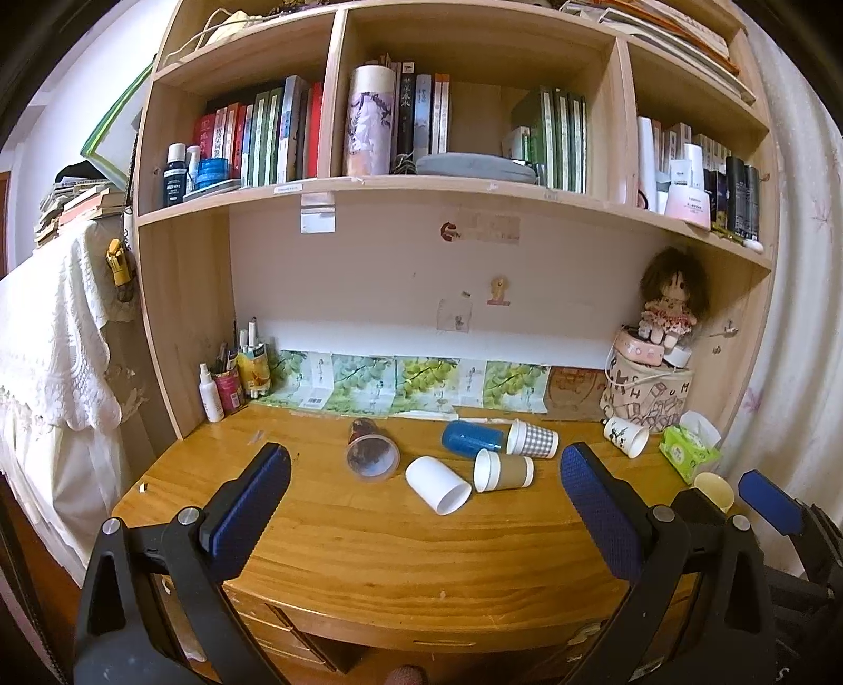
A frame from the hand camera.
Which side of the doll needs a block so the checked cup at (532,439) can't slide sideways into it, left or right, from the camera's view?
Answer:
Left
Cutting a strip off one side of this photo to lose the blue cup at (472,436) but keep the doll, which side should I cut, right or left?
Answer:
Left
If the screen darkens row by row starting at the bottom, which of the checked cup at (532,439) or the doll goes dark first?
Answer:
The checked cup
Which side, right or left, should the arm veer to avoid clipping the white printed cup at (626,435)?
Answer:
Left
